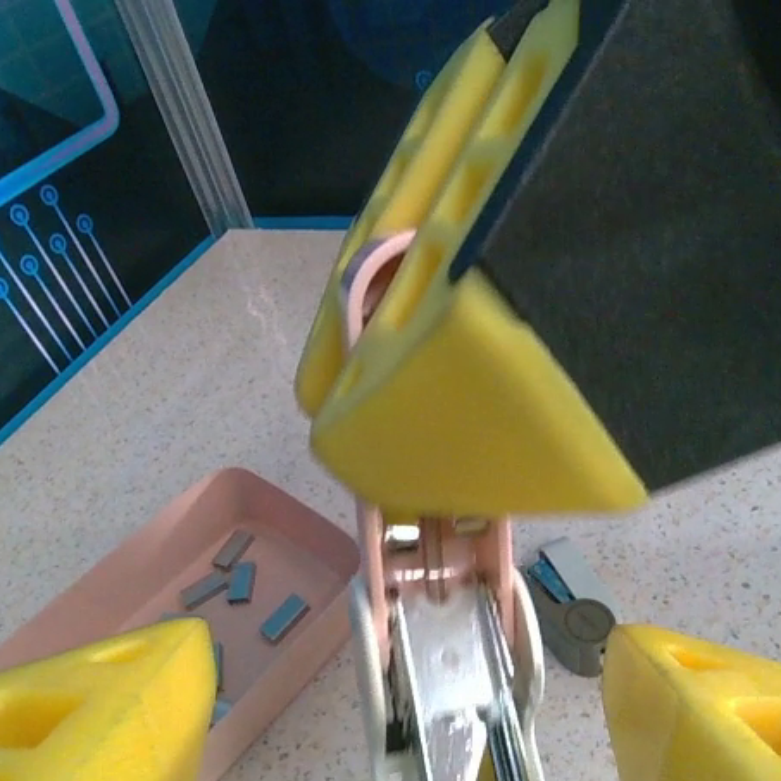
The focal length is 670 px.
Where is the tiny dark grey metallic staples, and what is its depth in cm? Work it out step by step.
Position in the image: (285, 614)
Edges: (264, 638), (303, 599)
Apparent size = sqrt((303 - 264)^2 + (638 - 599)^2) = 55 px
Physical size: about 2.9 cm
Distance = focal length * physical size / apparent size = 670 * 2.9 / 55 = 35.3 cm
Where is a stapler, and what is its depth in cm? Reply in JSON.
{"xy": [440, 707], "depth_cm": 9.7}
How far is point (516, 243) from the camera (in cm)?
6.3
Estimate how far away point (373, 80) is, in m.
0.638
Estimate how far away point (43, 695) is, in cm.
7.0
